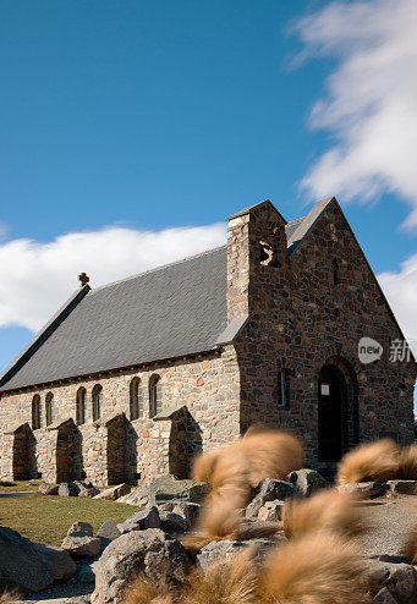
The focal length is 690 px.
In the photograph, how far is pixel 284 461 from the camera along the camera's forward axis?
50.4 feet

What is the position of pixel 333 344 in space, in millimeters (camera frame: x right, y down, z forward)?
(4004, 1369, 21978)

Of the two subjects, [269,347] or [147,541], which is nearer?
[147,541]

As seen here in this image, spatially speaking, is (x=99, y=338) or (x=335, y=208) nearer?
(x=335, y=208)

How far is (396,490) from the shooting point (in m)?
14.6

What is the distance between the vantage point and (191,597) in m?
7.39

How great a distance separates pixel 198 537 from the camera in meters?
9.54

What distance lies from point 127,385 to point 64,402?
16.0 ft

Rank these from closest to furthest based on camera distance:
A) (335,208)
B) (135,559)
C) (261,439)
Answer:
(135,559)
(261,439)
(335,208)

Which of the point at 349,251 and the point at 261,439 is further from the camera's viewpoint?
the point at 349,251

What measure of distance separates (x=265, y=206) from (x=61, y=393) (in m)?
11.8

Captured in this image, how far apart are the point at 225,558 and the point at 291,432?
12.3 m

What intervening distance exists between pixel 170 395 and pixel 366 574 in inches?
565

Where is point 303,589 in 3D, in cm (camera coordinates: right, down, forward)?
(96, 290, 673)

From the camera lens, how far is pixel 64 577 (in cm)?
897

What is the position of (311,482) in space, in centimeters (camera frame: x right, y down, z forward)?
(207, 365, 1364)

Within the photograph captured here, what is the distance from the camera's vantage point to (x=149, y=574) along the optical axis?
25.1 feet

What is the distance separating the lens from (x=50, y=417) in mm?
28273

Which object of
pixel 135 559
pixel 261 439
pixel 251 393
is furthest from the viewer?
pixel 251 393

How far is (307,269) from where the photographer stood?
21468mm

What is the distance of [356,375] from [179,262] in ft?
29.3

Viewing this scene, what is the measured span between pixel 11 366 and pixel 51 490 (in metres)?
11.4

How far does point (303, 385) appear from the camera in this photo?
20752mm
